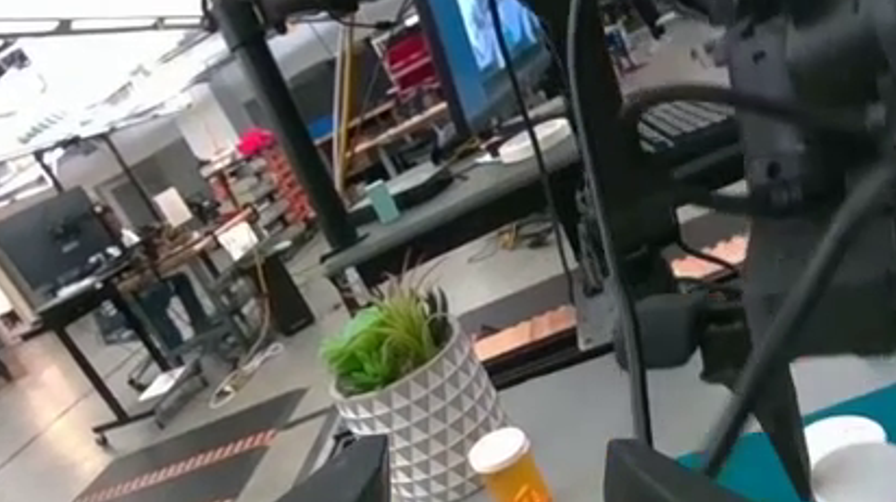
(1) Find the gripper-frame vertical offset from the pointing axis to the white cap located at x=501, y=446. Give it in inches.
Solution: down by 7.6
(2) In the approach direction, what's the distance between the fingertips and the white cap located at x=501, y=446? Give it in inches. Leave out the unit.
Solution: 14.4
